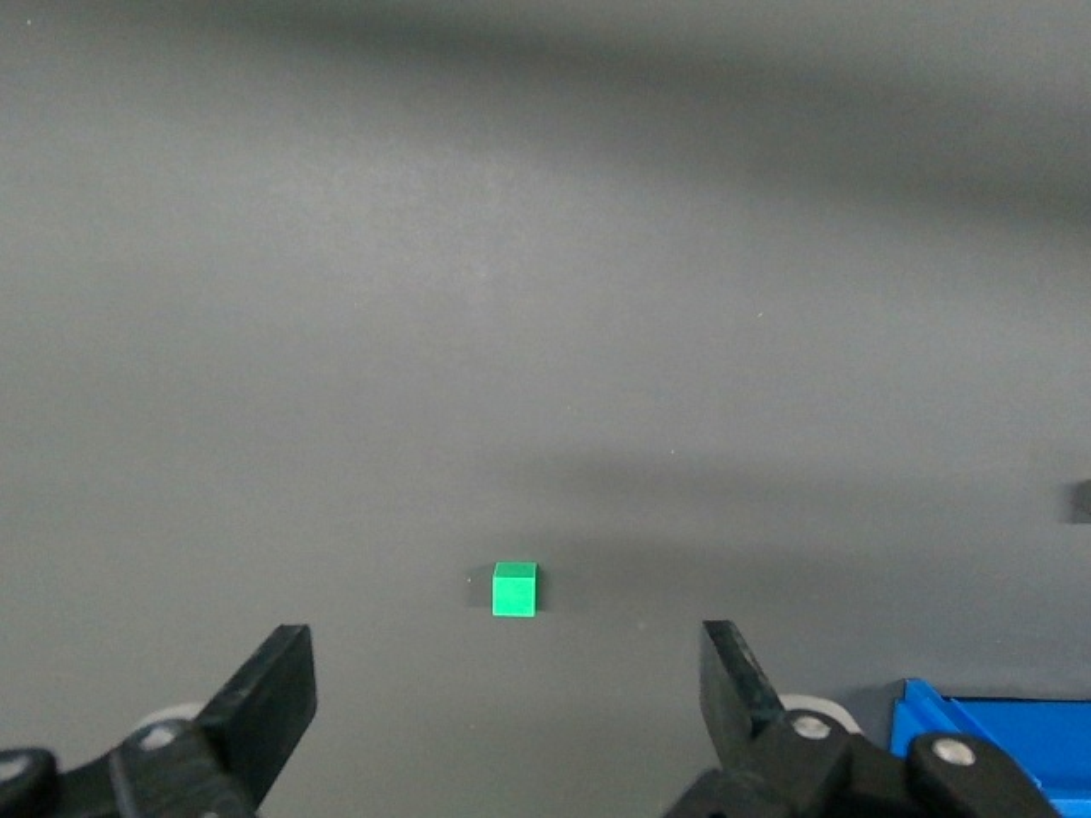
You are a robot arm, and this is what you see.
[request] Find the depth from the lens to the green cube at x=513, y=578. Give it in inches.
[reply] 22.2in
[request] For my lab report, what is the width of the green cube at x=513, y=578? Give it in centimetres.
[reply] 3.6cm
